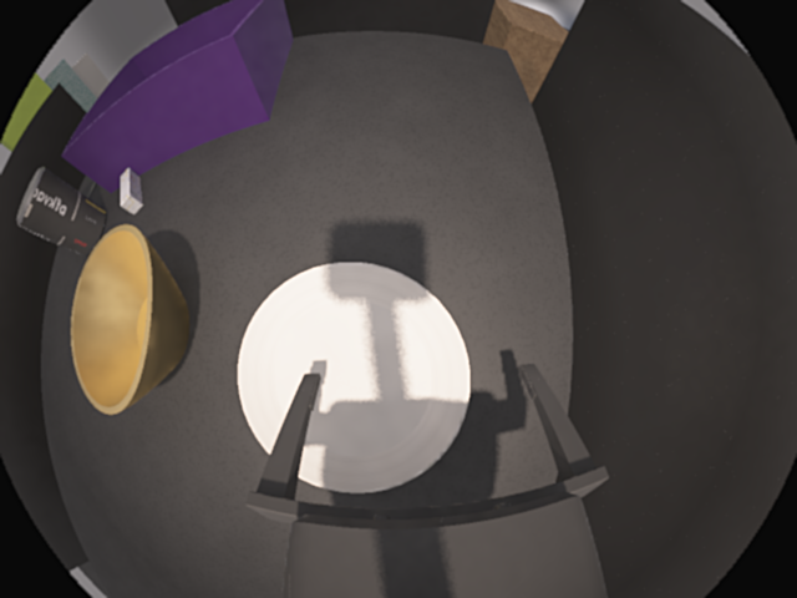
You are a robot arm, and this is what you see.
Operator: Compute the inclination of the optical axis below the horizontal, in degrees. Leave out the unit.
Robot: 79
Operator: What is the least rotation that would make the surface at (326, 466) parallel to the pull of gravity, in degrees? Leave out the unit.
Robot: 58
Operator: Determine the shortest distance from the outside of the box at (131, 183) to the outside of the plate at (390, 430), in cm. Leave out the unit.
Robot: 21
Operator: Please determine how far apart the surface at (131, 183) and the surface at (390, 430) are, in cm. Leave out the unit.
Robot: 34
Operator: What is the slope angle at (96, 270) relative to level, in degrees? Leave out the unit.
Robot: 73
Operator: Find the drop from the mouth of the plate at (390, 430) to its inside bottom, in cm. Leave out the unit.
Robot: 1
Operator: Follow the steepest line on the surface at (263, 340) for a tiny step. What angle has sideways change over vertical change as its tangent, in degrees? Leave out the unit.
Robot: 58
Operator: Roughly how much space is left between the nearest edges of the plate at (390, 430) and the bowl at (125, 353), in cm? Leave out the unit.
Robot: 5
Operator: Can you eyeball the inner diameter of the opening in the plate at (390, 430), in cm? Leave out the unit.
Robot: 13
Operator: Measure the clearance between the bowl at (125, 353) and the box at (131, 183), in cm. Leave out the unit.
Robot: 9
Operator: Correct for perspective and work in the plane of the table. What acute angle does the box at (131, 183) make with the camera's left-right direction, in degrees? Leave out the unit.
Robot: 52
